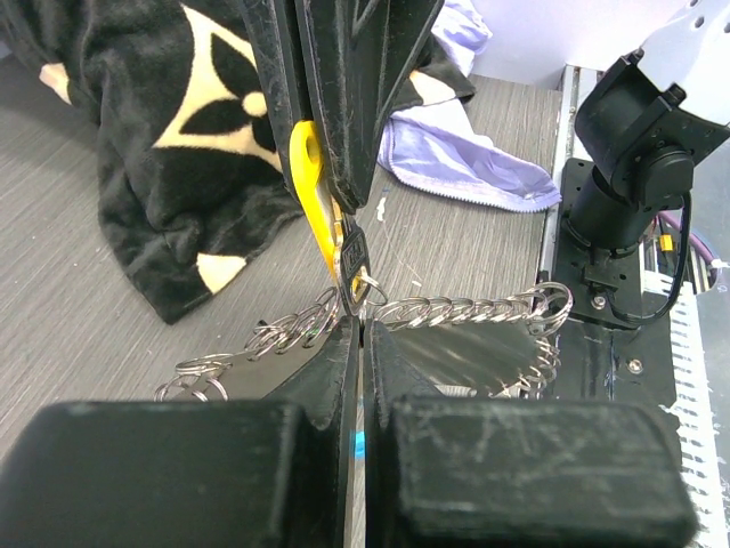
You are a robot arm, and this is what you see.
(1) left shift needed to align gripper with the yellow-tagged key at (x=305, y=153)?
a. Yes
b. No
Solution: a. Yes
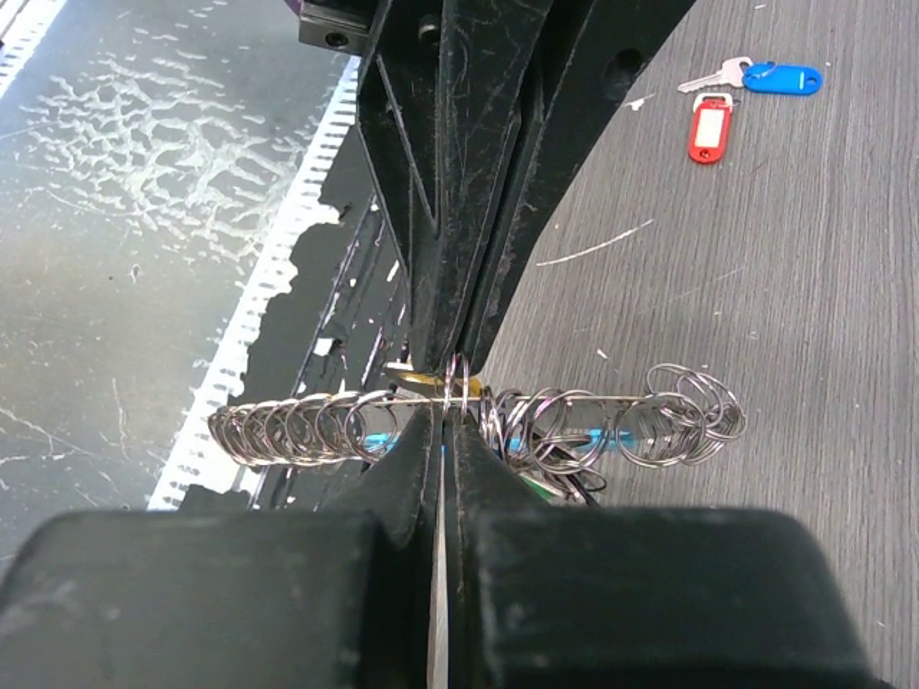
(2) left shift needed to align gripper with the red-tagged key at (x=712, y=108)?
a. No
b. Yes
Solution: a. No
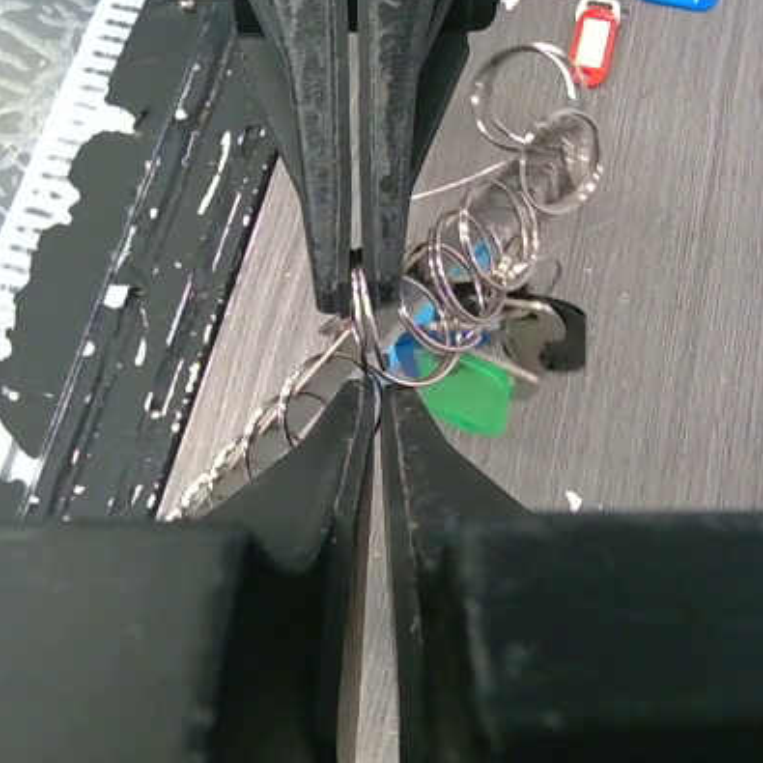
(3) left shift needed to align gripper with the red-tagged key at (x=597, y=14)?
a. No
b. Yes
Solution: a. No
